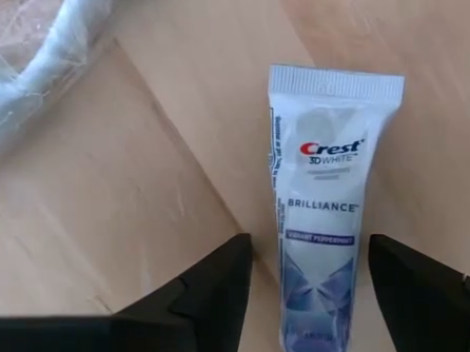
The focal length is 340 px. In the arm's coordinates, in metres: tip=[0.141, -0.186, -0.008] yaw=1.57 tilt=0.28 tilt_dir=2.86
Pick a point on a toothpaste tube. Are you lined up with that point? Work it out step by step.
Toothpaste tube: at (335, 105)
Where the gripper would land: (312, 252)
Error right in the image: about 0.004 m
Error up in the image: about 0.043 m
Image right, in the arm's axes = (cos(yaw), sin(yaw)) = (cos(1.57), sin(1.57)) = (0.001, 1.000)
Image up, in the arm's axes = (-sin(yaw), cos(yaw)) = (-1.000, 0.001)
Move = error right * image right + error up * image up = 0.004 * (0.001, 1.000) + 0.043 * (-1.000, 0.001) = (-0.043, 0.004) m
Goal = tip + move = (0.141, -0.186) + (-0.043, 0.004) = (0.098, -0.182) m
Length of the move = sqrt((-0.043)^2 + 0.004^2) = 0.043 m
Lined up (within 0.02 m)? 0.043 >= 0.02, so no
